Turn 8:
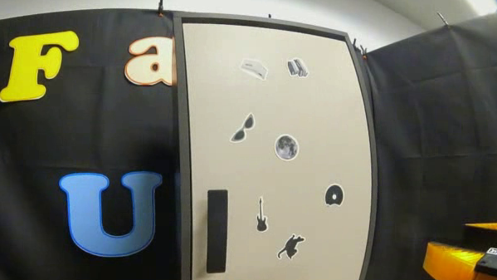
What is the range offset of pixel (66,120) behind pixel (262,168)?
Roughly 10.9 inches
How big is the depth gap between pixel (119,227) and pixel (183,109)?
Roughly 11.6 inches
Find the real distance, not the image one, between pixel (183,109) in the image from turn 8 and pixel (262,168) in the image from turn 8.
Roughly 6.5 inches
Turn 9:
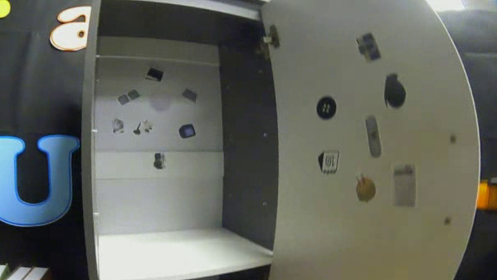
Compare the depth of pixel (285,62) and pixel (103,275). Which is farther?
Pixel (285,62)
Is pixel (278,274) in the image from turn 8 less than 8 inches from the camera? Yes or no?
No
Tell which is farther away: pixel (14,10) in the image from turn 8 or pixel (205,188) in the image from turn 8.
Pixel (14,10) in the image from turn 8
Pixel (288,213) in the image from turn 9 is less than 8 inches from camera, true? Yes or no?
No
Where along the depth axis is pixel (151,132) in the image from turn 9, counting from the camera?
Roughly 26.9 inches
